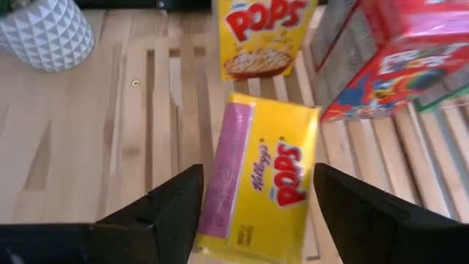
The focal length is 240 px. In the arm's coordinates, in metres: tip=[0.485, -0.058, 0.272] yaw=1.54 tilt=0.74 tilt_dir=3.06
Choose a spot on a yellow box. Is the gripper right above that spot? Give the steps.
Yellow box: pixel (263, 176)
Where the gripper would land: (261, 172)
Error right in the image ≈ -0.001 m
Error up in the image ≈ -0.003 m
Image right, in the arm's axes = (cos(yaw), sin(yaw)) = (cos(1.54), sin(1.54)) = (0.031, 1.000)
Image up, in the arm's axes = (-sin(yaw), cos(yaw)) = (-1.000, 0.031)
Move = error right × image right + error up × image up = -0.001 × (0.031, 1.000) + (-0.003) × (-1.000, 0.031) = (0.003, -0.001) m
Target = tip + move = (0.485, -0.058) + (0.003, -0.001) = (0.488, -0.059) m
Distance to move = √(0.003² + (-0.001)²) = 0.003 m
Lined up (within 0.02 m)? 0.003 < 0.02, so yes
